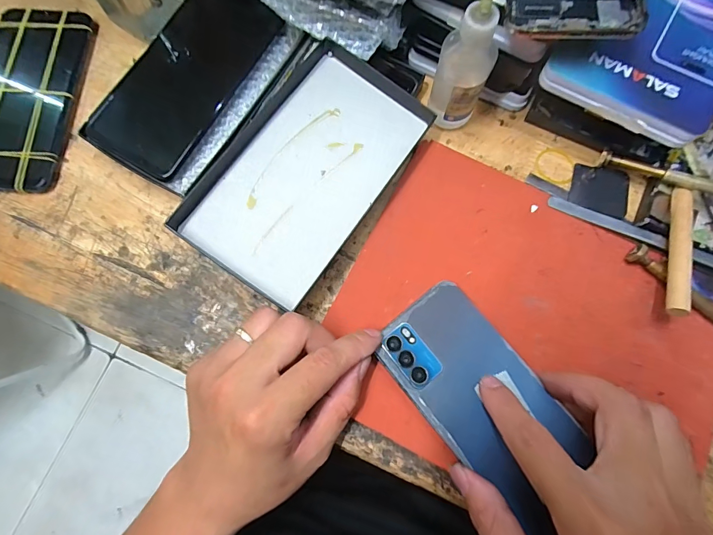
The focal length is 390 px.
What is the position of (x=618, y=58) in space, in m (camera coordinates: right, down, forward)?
(0.163, -0.130, 0.242)

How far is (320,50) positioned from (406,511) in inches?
17.30

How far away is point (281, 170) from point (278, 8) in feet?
0.390

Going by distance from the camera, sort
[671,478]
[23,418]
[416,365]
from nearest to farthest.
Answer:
1. [671,478]
2. [416,365]
3. [23,418]

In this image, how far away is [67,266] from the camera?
0.277 meters

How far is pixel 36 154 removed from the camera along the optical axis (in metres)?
0.283

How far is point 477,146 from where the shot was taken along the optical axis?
0.981 feet

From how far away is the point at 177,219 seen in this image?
248 mm

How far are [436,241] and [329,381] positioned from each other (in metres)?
0.127

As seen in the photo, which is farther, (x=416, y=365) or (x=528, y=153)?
(x=528, y=153)

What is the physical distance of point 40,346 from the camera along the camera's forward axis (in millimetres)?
1012

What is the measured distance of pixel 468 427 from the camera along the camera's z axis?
0.238m

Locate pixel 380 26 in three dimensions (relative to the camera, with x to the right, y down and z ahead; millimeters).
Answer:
(17, -166, 269)

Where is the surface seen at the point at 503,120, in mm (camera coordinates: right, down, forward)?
(115, -114, 304)

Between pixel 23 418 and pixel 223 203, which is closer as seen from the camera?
pixel 223 203

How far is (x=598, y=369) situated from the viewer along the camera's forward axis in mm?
256

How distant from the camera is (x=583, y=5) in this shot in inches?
8.75

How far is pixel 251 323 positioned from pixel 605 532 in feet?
0.641

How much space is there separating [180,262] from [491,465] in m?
0.242

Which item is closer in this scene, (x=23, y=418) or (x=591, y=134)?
(x=591, y=134)

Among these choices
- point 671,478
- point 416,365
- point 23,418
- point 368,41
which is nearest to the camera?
point 671,478

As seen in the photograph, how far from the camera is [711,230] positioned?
276 millimetres

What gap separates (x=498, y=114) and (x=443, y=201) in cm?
8.8
